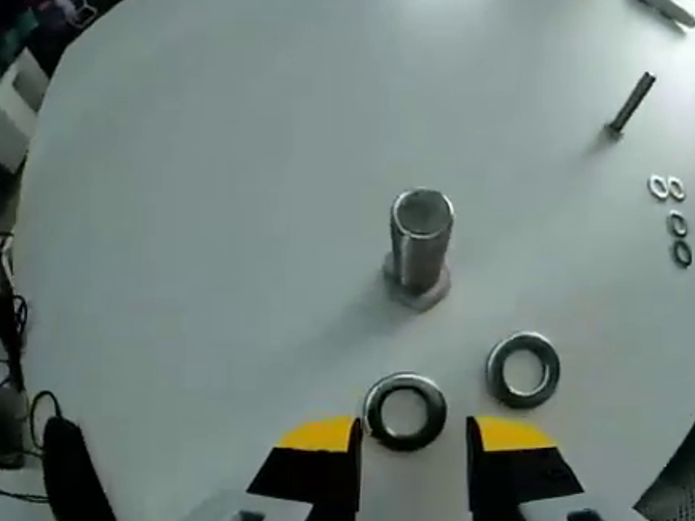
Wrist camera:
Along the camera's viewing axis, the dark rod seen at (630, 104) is 14.0 cm out.
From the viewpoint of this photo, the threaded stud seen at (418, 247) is 10.0 cm away.
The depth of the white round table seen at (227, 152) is 20.6 cm.
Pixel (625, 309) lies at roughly 13.0 cm from the camera.
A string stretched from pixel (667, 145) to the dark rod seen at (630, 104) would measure 6.7 cm.
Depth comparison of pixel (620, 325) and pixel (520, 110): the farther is pixel (520, 110).
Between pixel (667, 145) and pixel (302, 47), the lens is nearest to pixel (667, 145).
